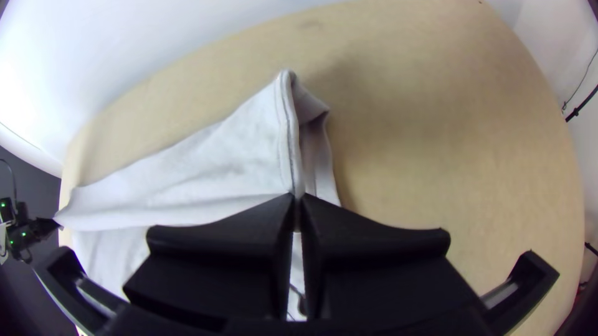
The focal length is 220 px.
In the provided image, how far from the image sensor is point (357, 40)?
0.211 meters

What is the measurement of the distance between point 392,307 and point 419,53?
22.8cm

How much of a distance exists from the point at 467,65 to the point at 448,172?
12.7cm

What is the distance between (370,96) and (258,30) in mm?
185

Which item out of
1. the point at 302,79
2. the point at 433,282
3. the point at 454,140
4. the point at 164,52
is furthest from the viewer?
the point at 164,52

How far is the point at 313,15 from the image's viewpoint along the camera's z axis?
0.816ft

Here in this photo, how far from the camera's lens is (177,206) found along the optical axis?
0.604ft

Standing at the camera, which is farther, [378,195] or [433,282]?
[378,195]

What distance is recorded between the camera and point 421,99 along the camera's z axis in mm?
167

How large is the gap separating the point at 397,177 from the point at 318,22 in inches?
8.09

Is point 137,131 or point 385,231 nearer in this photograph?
point 385,231

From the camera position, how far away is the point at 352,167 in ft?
0.535

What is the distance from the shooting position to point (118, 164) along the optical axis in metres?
0.256

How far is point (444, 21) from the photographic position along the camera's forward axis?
19.3 centimetres

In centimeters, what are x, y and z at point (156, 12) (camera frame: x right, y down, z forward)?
(-22.2, -20.4, 23.5)

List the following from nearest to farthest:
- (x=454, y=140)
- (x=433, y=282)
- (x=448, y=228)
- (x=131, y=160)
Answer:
(x=433, y=282)
(x=448, y=228)
(x=454, y=140)
(x=131, y=160)

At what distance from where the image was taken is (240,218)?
2.45 inches

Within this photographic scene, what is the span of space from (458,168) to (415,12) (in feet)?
0.668

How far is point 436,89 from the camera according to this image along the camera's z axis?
0.166 m

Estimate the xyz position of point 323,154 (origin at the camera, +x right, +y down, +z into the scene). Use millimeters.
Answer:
(20, 10, 170)

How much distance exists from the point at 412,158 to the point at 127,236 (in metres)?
0.343

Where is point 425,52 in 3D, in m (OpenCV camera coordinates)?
(0.135, -0.095, 0.183)

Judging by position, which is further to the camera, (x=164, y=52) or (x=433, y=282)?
(x=164, y=52)
